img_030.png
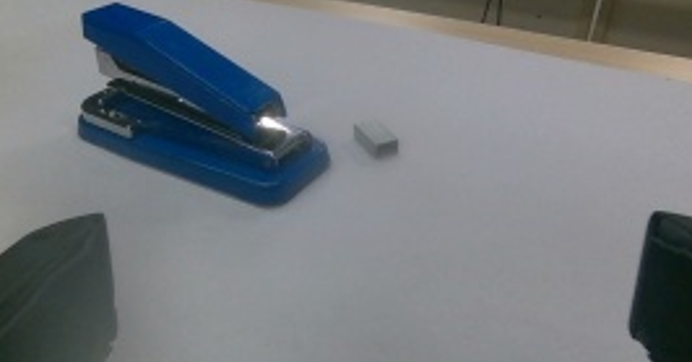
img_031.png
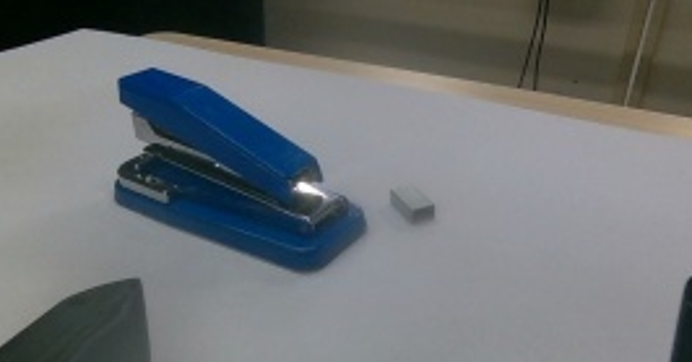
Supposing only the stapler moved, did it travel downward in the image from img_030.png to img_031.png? yes
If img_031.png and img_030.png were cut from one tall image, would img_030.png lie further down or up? down
